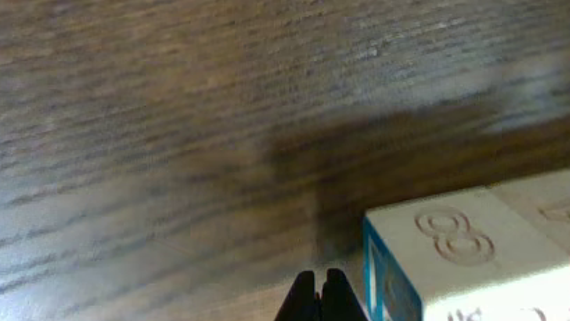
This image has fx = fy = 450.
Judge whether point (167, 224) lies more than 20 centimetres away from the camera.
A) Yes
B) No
B)
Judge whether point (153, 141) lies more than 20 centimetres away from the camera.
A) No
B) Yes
A)
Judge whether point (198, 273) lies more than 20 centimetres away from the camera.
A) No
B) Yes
A)
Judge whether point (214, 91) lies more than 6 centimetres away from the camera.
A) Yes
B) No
A)
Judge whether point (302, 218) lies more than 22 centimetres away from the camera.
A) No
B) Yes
A)
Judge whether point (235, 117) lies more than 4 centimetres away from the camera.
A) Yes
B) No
A)
